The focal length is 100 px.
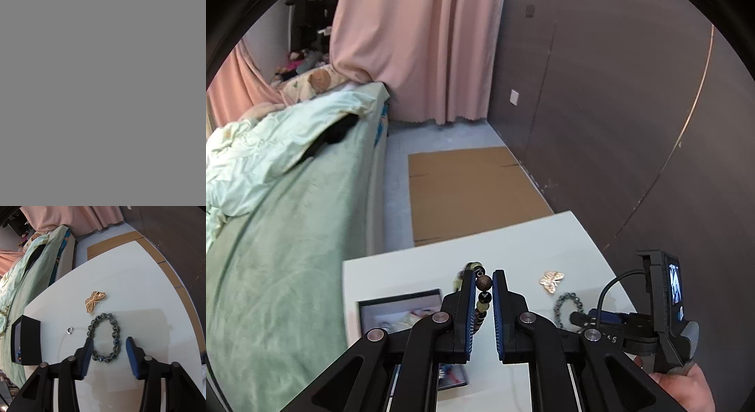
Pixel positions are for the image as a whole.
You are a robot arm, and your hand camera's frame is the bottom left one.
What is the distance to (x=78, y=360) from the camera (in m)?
0.075

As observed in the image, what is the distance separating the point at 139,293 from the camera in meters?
0.133

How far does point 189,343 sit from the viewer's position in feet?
0.258

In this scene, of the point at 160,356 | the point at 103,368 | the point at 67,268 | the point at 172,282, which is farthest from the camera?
the point at 67,268

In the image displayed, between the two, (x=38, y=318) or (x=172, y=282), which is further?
(x=172, y=282)

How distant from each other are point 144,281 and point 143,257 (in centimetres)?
5.5

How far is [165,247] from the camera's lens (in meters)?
0.505

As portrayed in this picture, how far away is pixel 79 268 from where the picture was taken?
0.215 meters

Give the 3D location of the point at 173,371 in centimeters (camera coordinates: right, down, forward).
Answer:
(5.2, 4.6, 4.7)

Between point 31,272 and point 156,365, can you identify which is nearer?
point 156,365

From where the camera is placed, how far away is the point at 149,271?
0.138 m

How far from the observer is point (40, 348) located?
7.37 inches

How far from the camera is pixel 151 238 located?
648 mm

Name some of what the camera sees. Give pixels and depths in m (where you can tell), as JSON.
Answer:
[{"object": "gold butterfly brooch", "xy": [95, 301], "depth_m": 0.158}, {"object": "grey-blue beaded bracelet", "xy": [115, 331]}, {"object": "white table", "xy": [139, 285], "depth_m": 0.137}]

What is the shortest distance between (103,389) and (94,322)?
4.07 inches

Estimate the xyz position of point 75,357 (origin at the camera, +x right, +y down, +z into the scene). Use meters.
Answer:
(-0.025, 0.043, 0.077)

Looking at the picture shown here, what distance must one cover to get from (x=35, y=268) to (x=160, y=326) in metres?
0.645

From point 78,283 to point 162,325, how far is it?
0.171 m
